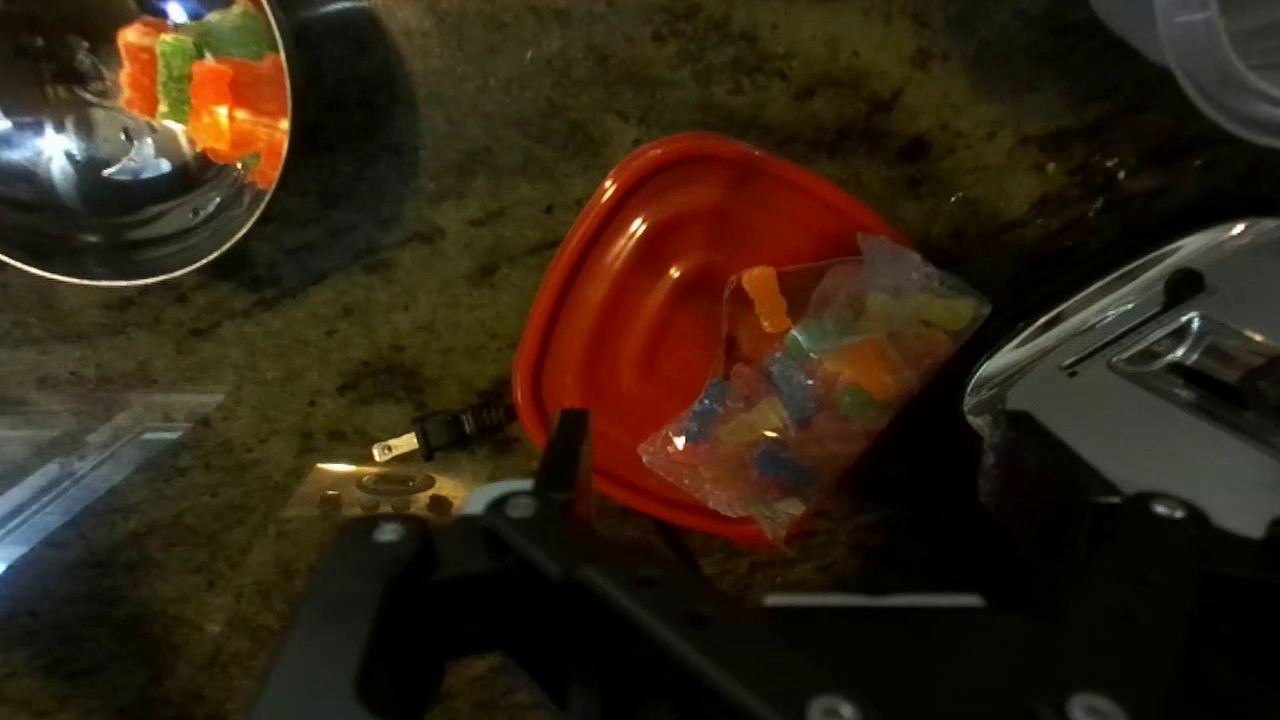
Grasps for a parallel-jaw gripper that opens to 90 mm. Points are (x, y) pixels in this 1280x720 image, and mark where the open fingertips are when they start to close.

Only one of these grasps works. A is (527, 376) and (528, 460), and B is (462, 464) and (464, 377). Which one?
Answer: B

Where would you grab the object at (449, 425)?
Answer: [[462, 378], [469, 462]]

